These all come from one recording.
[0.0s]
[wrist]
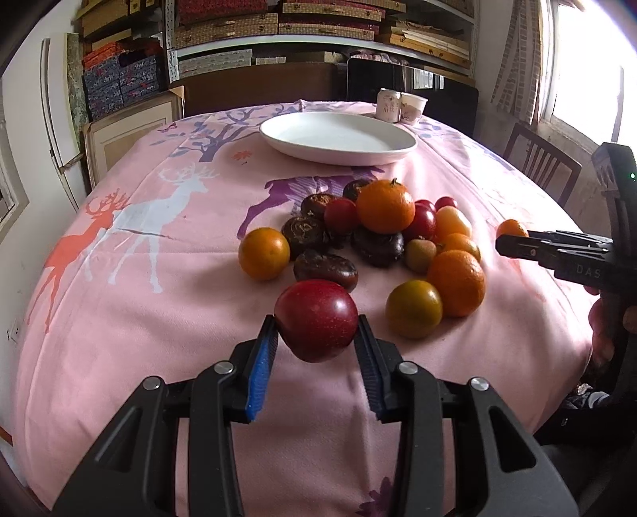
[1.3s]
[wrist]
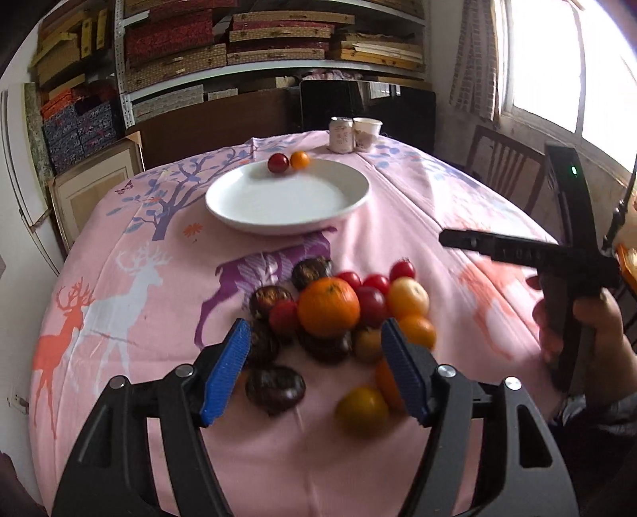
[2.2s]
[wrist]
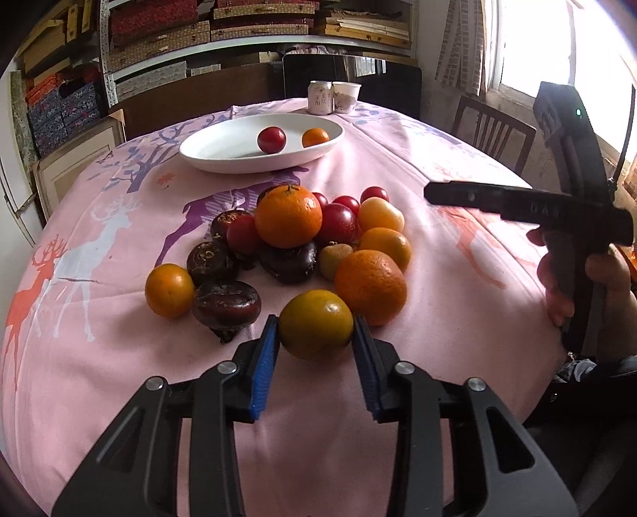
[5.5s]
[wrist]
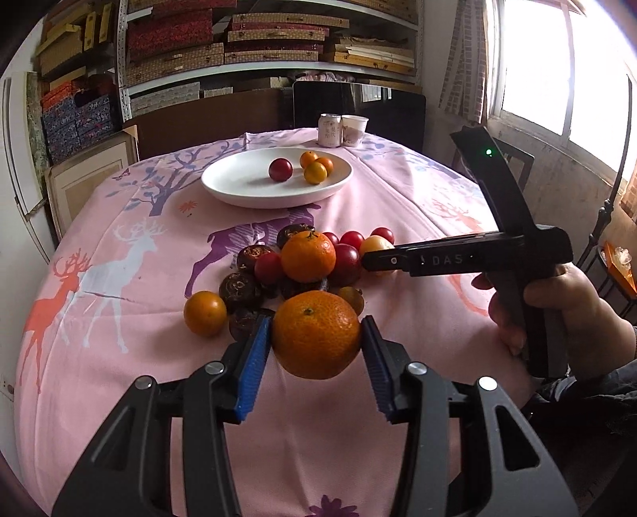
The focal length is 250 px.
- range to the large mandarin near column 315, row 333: 106 mm
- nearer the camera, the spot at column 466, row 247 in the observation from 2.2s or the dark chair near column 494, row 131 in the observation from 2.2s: the spot at column 466, row 247 in the observation from 2.2s
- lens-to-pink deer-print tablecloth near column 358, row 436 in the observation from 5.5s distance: 128 mm
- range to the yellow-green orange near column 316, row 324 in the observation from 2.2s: 104 mm
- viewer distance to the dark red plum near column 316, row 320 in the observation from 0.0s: 99 mm
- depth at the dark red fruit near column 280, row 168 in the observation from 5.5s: 390 mm
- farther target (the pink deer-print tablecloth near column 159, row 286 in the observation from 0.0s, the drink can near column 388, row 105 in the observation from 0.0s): the drink can
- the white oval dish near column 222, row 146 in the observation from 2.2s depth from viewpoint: 361 mm
